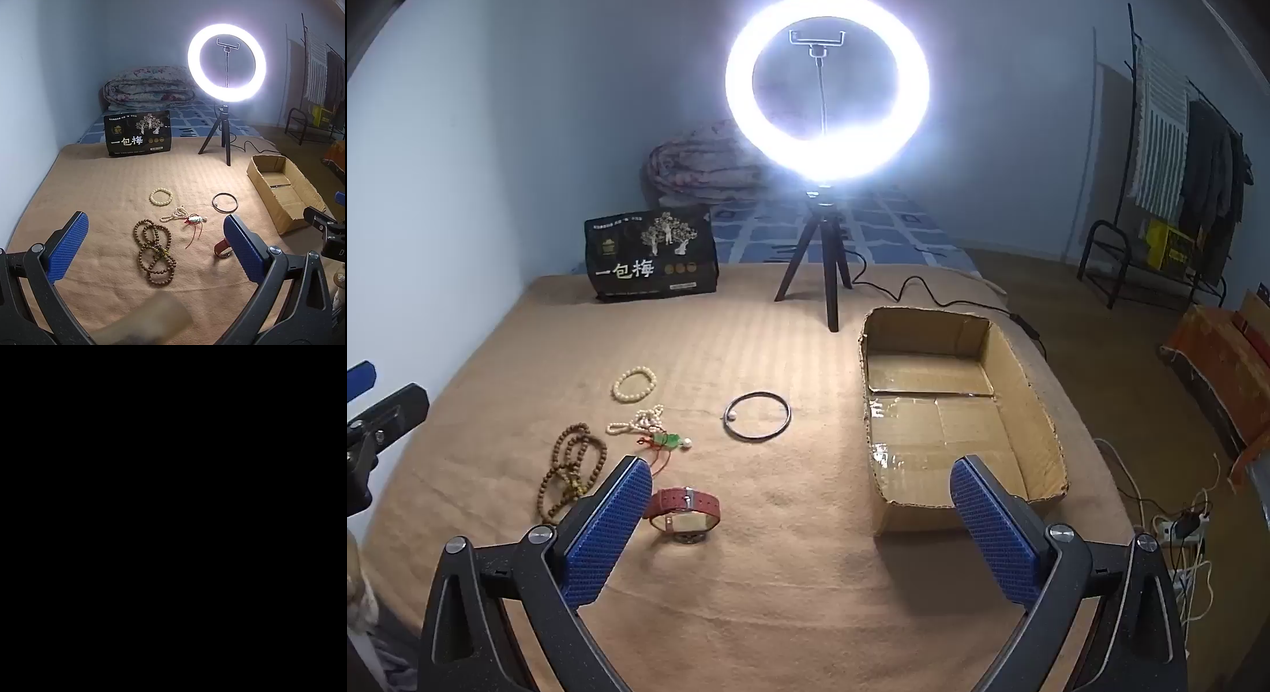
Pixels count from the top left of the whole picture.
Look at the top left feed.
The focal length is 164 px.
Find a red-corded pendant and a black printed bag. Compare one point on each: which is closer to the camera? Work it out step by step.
Red-corded pendant: pixel (184, 217), depth ≈ 35.5 cm
Black printed bag: pixel (138, 134), depth ≈ 56.5 cm
Comparison: 35.5 < 56.5
Answer: red-corded pendant
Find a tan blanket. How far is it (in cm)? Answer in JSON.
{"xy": [106, 191], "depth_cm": 43.9}
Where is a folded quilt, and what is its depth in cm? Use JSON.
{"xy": [148, 88], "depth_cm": 111.1}
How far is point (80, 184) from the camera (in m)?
0.461
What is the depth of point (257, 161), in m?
0.447
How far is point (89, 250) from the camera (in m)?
0.288
